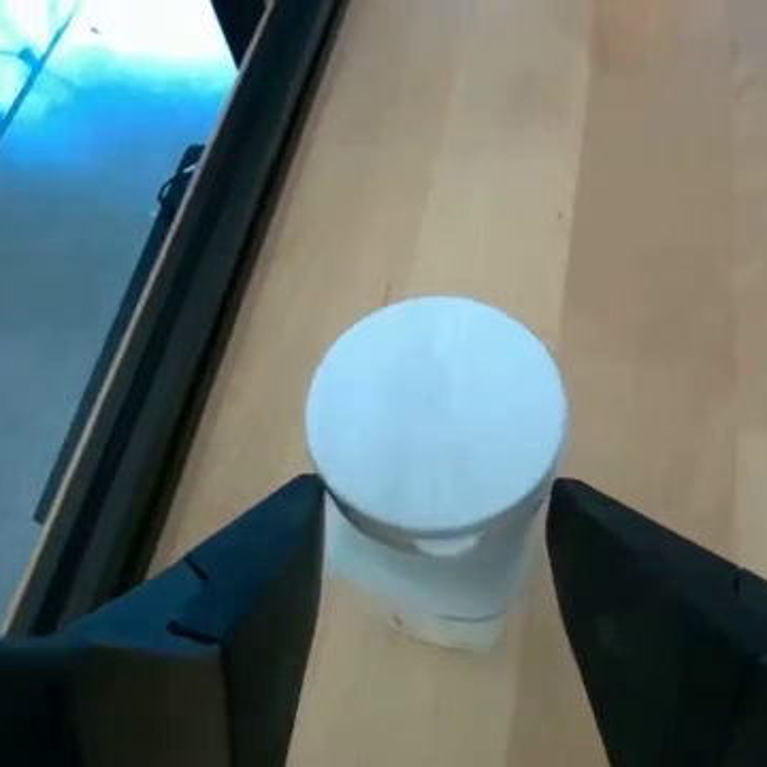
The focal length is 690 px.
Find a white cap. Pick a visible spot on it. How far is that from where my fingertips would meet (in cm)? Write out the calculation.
Where the fingertips would meet: at (441, 511), depth ≈ 11.0 cm
White cap: at (435, 408), depth ≈ 9.8 cm
Ahead = object depth − fingertip depth = 9.8 − 11.0 = -1.2 cm
Right of the fingertips ≈ -0.2 cm
Down from the fingertips ≈ -1.7 cm
Straight-line distance = √(ahead² + right² + down²) = √((-1.2)² + (-0.2)² + (-1.7)²) = 2.1 cm
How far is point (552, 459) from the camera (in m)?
0.09
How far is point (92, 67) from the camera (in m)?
1.66
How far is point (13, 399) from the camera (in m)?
1.25
